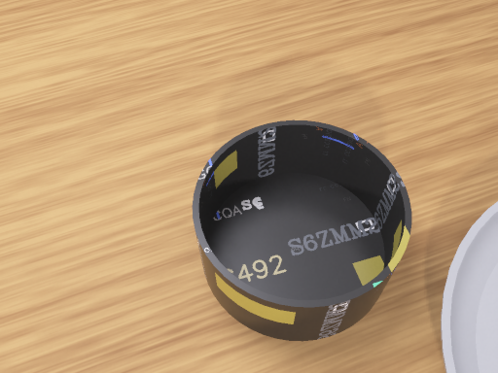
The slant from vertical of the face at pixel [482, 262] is 61°.
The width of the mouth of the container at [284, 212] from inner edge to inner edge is 9.6 cm.
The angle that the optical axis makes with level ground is 56°.
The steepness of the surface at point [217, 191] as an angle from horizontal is 89°.
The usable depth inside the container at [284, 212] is 4.3 cm.
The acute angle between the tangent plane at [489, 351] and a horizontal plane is 0°.
